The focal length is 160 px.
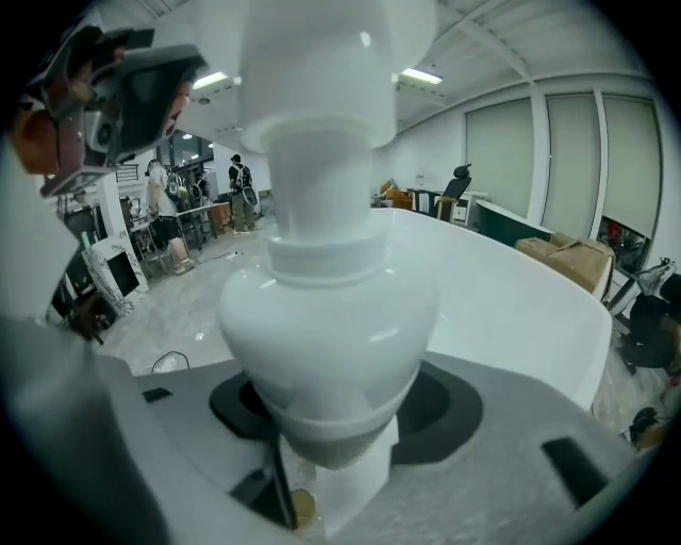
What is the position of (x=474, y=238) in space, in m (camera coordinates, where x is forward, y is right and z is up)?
(0.596, 0.594, 0.131)

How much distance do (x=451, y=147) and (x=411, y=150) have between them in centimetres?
166.1

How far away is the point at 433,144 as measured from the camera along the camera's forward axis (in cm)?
323.8

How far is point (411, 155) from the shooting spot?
4.189 meters

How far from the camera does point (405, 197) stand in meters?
4.328

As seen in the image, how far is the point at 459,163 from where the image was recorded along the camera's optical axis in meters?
2.708

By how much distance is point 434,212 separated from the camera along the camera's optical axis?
154.2 cm

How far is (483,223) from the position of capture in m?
2.031

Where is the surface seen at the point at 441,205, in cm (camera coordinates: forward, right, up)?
(132.5, 94.0, 58.9)

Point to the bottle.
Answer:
(330, 310)

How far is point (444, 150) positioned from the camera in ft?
9.820

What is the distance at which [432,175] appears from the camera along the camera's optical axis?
3.565 m

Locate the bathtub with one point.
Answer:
(512, 298)
